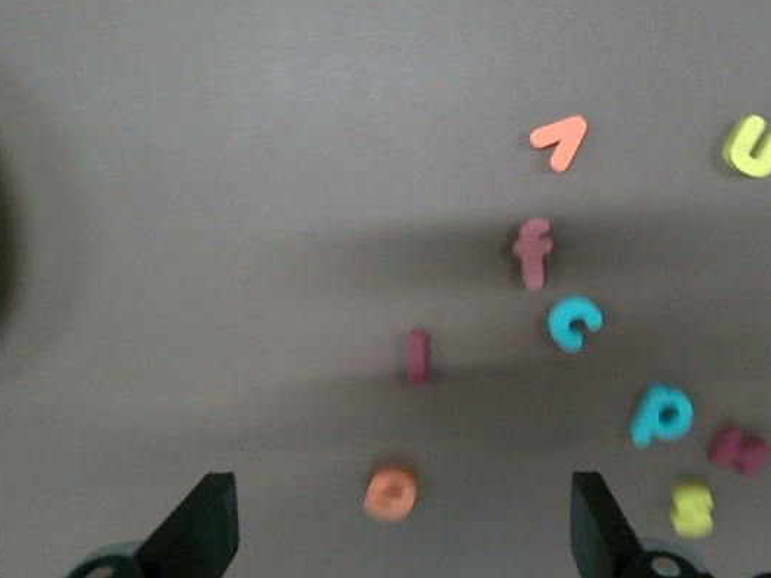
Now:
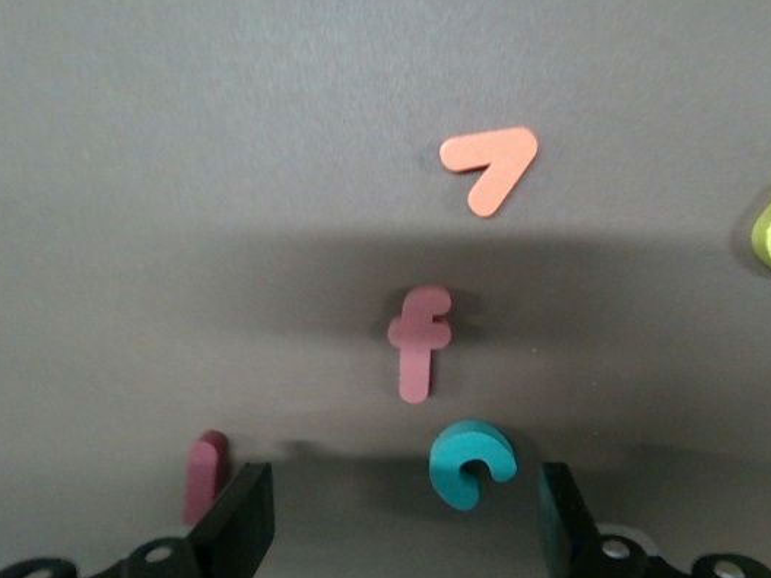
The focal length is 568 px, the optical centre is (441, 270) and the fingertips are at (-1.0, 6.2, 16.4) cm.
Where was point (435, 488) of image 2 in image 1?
[555, 340]
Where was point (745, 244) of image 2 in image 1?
[720, 161]
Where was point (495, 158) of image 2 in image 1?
[563, 136]
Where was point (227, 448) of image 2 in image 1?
[428, 337]
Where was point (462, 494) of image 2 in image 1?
[571, 341]
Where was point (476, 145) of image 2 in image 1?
[551, 130]
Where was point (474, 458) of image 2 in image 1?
[576, 318]
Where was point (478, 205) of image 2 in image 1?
[556, 165]
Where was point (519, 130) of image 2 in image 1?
[574, 117]
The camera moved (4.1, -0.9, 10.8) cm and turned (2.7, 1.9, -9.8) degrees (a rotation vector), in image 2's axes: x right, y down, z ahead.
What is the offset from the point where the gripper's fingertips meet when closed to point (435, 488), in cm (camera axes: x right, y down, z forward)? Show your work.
In image 1: (555, 340)
Lens distortion: small
With the camera's turn undone = (555, 340) rotated by (-2.7, -1.9, 9.8) degrees = (521, 384)
Shift in y = 384 - 488 = -104 px
Pixels from centre = 384 - 270 = 114 px
Depth = (focal length * move down - pixels from centre * move ahead) / shift = (568 * (-0.9) - 114 * 10.8) / (-104) = (-511.2 - 1231.2) / (-104) = -1742.4 / (-104) = 16.8 cm
Right of the camera = (x - centre x) * depth / focal length = (435 - 441) * 16.8 / 568 = -0.2 cm
Down from the camera = (y - centre y) * depth / focal length = (488 - 270) * 16.8 / 568 = 6.4 cm
Offset = (right, down, depth) - fingertips = (-0.2, 6.4, 16.8) - (-1.0, 6.2, 16.4) = (0.8, 0.2, 0.4) cm
Between the fingers? yes
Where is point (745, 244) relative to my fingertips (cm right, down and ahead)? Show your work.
In image 1: (720, 161)
Lens distortion: small, but there's too little parallax to triangulate reliably
Depth: about 16.1 cm
Right of the camera = (x - centre x) * depth / focal length = (745 - 441) * 16.1 / 568 = 8.6 cm
Down from the camera = (y - centre y) * depth / focal length = (244 - 270) * 16.1 / 568 = -0.7 cm
Offset = (right, down, depth) - fingertips = (8.6, -0.7, 16.1) - (-1.0, 6.2, 16.4) = (9.6, -6.9, -0.3) cm
Between the fingers? no
